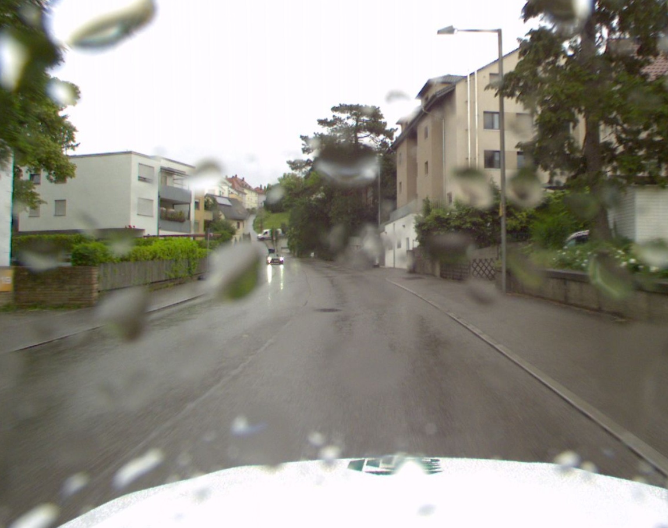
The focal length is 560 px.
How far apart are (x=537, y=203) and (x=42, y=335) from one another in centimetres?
2167

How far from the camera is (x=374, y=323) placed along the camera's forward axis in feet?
38.3

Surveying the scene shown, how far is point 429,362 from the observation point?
7.58 meters

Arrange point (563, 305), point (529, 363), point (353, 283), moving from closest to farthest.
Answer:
point (529, 363) < point (563, 305) < point (353, 283)

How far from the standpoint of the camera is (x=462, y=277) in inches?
923

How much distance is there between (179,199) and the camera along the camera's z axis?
52.3 meters

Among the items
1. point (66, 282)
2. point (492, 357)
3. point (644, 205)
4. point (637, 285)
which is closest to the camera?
point (492, 357)

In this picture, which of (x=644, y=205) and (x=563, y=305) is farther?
(x=644, y=205)

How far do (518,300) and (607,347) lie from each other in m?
7.24

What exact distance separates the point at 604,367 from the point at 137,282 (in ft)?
54.7

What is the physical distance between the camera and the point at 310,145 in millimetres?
70635

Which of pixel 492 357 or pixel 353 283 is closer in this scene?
pixel 492 357

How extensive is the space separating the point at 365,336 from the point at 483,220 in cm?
1747

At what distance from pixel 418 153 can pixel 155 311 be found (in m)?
35.0

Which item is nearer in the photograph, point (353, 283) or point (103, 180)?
point (353, 283)

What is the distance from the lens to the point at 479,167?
129ft

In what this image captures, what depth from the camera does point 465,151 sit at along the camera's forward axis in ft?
129

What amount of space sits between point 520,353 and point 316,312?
740 centimetres

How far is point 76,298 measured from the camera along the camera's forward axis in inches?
639

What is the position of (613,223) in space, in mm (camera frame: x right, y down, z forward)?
(8283, -1178, 15817)

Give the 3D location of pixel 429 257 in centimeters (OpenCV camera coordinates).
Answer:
(514, -37, 2894)

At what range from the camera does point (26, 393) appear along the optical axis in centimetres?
676

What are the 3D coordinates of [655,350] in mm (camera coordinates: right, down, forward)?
(4270, 1126, 7094)
